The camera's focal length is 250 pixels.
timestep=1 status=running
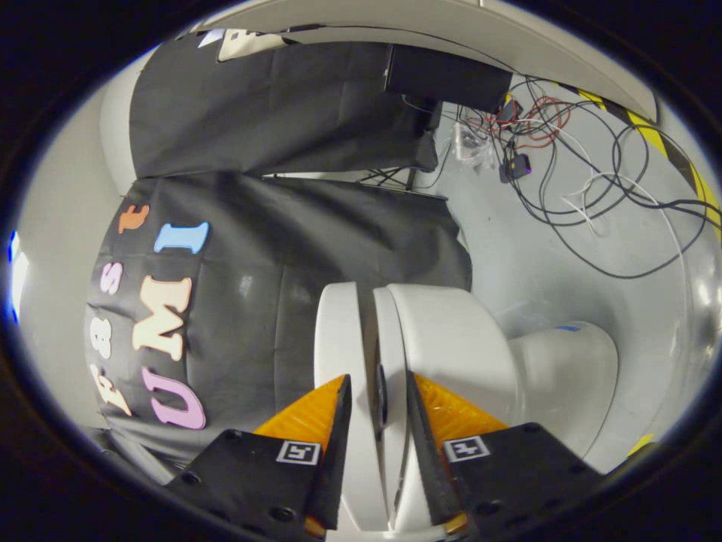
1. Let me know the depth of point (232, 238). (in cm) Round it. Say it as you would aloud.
Eighty-nine centimetres.
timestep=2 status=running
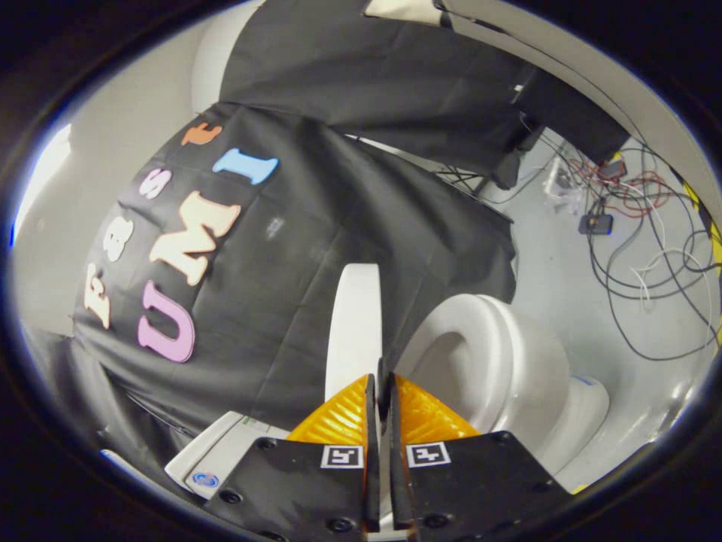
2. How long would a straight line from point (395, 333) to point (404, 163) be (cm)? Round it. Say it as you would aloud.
Eighty-three centimetres.
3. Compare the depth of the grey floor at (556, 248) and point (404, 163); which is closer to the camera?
The grey floor at (556, 248).
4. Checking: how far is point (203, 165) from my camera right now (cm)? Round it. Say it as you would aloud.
Eighty-five centimetres.
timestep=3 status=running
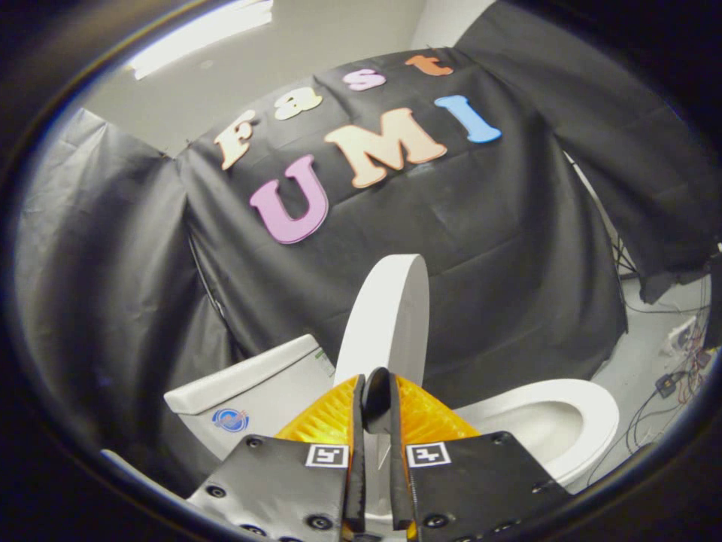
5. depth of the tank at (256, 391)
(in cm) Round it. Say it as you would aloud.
Thirty-one centimetres.
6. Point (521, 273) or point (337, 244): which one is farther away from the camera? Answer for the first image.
Point (337, 244).
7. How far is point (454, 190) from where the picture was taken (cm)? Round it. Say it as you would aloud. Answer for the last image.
Seventy-two centimetres.
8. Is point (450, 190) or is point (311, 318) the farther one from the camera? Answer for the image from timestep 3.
Point (311, 318).
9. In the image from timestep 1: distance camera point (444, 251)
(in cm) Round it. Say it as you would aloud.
Ninety-five centimetres.
